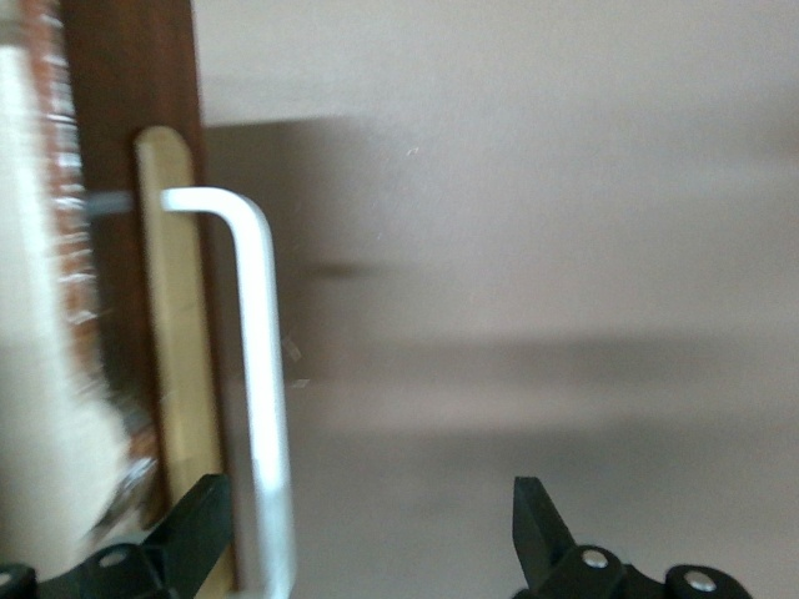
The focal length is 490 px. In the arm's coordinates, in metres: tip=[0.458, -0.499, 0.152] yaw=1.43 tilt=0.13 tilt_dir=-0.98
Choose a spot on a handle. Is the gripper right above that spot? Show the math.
Handle: pixel (247, 225)
Spot straight below the gripper: (410, 358)
Error right in the image ≈ -0.045 m
Error up in the image ≈ 0.089 m
Image right, in the arm's axes = (cos(yaw), sin(yaw)) = (cos(1.43), sin(1.43)) = (0.140, 0.990)
Image up, in the arm's axes = (-sin(yaw), cos(yaw)) = (-0.990, 0.140)
Move = error right × image right + error up × image up = -0.045 × (0.140, 0.990) + 0.089 × (-0.990, 0.140) = (-0.094, -0.032) m
Goal = tip + move = (0.458, -0.499) + (-0.094, -0.032) = (0.364, -0.531) m
Distance to move = √((-0.094)² + (-0.032)²) = 0.099 m
Lined up (within 0.02 m)? 0.099 ≥ 0.02, so no
